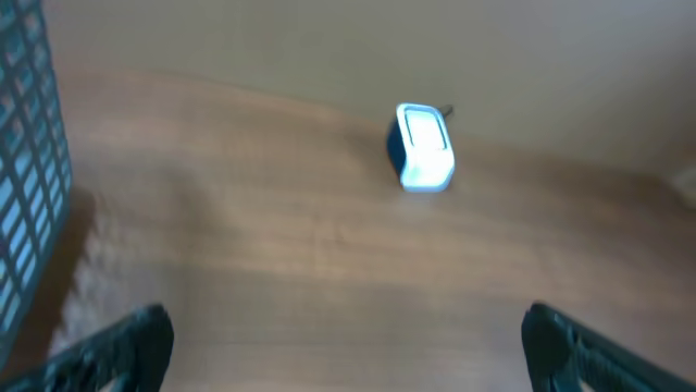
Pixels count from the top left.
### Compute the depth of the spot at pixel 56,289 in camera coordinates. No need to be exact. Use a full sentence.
Relative to the camera, the spot at pixel 56,289 sits at a depth of 34 centimeters.

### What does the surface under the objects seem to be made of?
It seems to be made of brown wood or a wood-look material.

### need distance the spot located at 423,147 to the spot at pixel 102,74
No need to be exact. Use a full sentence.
The distance of the spot located at 423,147 from the spot at pixel 102,74 is about 54 centimeters.

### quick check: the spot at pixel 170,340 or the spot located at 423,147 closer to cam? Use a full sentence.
Between the spot located at 423,147 and the spot at pixel 170,340, the nearer to the camera turns out to be the spot at pixel 170,340.

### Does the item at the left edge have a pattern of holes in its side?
Yes, its side is covered in a grid of openings.

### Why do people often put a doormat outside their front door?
It lets people wipe dirt and water off their shoes before going inside.

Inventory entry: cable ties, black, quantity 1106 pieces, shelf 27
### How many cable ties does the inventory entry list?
1106 pieces

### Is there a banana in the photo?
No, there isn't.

